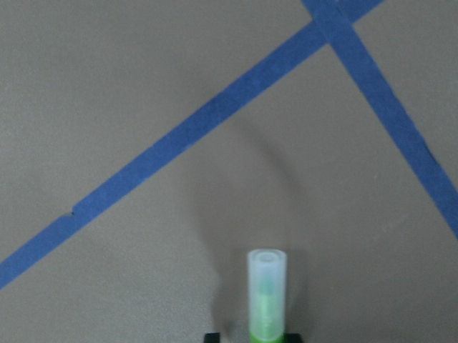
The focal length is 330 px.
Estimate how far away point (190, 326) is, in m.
0.161
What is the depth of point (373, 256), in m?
0.146
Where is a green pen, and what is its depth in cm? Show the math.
Location: (266, 262)
Edge pixels: (249, 296), (284, 296)
Apparent size = 284 − 249 = 35 px
Physical size ≈ 1.5 cm
Depth = focal length × physical size ÷ apparent size = 330 × 1.5 ÷ 35 = 14.1 cm
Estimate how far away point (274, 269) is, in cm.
14.0
